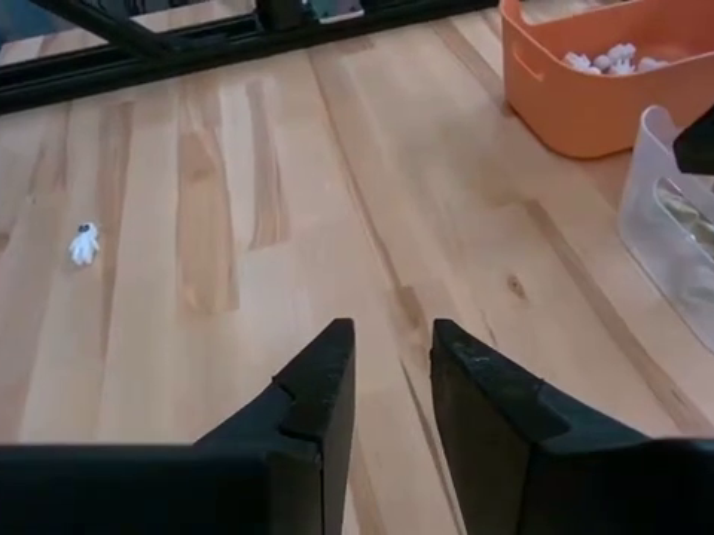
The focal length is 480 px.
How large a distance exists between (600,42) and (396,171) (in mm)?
229

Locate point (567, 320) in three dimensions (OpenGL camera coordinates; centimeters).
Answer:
(12.4, -3.1, -28.5)

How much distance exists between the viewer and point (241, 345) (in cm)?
29.7

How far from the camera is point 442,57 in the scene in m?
0.489

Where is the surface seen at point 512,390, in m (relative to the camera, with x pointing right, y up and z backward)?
(0.023, -0.018, -0.073)

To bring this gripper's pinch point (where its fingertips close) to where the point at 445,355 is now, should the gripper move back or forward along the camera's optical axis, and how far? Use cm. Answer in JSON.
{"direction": "back", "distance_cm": 2.0}

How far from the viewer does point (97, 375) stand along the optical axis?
293 millimetres

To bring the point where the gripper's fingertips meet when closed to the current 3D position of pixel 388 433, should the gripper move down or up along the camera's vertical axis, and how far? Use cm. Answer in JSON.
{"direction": "down", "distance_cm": 6.8}

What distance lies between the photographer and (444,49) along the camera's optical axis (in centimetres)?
49.9

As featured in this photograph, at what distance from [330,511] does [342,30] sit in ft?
1.787

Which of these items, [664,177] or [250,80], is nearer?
[664,177]

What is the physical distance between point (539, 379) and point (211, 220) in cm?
33.0

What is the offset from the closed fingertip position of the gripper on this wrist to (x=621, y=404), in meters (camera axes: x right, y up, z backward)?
(0.126, -0.053, -0.140)

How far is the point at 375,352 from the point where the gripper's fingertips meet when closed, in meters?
0.178

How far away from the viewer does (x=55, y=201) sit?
0.405 meters

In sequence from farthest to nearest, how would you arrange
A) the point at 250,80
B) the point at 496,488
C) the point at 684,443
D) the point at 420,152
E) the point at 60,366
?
the point at 250,80 > the point at 420,152 > the point at 60,366 > the point at 496,488 > the point at 684,443

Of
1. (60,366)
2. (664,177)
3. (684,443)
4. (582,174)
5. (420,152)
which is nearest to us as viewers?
(684,443)

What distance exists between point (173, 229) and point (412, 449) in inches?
9.49

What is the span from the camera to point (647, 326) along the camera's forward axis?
276mm

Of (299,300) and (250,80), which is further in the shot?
(250,80)

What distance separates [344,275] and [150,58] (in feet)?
1.182

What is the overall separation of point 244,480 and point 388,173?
1.190 feet

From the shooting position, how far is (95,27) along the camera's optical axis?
1.547 feet

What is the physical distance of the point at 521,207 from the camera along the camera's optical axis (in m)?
0.346

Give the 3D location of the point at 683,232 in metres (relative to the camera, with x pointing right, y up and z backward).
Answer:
(0.172, 0.018, -0.254)

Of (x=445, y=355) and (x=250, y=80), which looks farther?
(x=250, y=80)

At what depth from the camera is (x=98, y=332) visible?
31.4 centimetres
